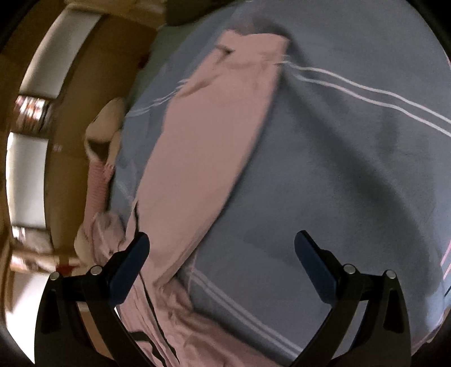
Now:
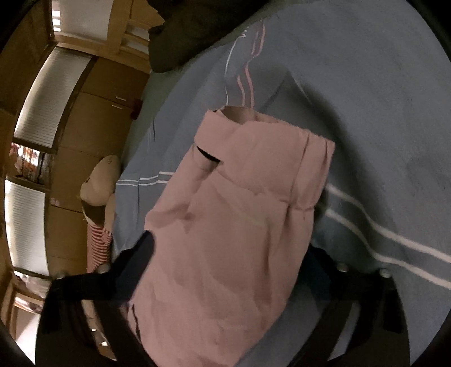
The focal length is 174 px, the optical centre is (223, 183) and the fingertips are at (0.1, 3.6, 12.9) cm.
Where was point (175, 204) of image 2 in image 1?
[197, 83]
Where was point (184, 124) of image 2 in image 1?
[202, 51]
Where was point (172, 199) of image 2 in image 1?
[194, 82]
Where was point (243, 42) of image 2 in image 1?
[250, 4]
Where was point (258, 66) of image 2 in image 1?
[258, 16]
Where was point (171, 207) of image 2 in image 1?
[193, 86]
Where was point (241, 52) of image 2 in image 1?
[249, 9]
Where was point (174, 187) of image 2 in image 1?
[195, 77]
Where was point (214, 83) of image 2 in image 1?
[227, 26]
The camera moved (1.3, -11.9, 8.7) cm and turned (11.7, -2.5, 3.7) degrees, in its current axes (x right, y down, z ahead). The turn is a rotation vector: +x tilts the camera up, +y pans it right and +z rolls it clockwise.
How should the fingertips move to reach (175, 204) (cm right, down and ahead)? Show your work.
In image 1: (197, 83)
Lens distortion: too large to triangulate
Depth ≈ 16.0 cm
Right of the camera ≈ -4.6 cm
Down from the camera ≈ 2.0 cm
Offset = (right, down, depth) - fingertips = (-4.6, 2.0, 16.0) - (0.1, 3.6, 12.9) = (-4.7, -1.6, 3.1) cm
Would closing now pinch that exact spot? no
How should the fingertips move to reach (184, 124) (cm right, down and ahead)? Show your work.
In image 1: (202, 51)
Lens distortion: too large to triangulate
Depth ≈ 24.9 cm
Right of the camera ≈ -5.9 cm
Down from the camera ≈ -9.0 cm
Offset = (right, down, depth) - fingertips = (-5.9, -9.0, 24.9) - (0.1, 3.6, 12.9) = (-6.0, -12.6, 12.0) cm
Would closing now pinch that exact spot? no
